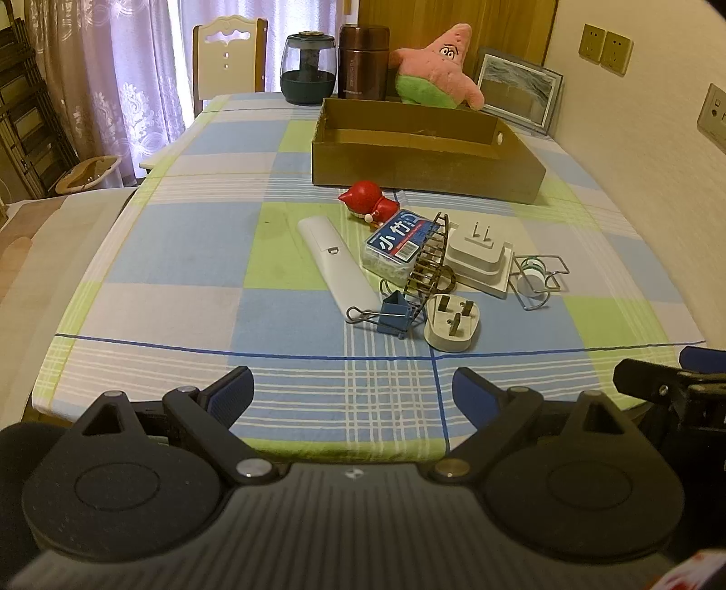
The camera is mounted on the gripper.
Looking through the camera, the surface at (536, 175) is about 42 centimeters away.
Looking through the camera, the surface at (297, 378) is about 26 centimeters away.
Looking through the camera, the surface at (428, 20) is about 60 centimeters away.
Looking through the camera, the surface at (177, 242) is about 35 centimeters away.
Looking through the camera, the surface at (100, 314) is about 28 centimeters away.
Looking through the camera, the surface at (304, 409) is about 24 centimeters away.
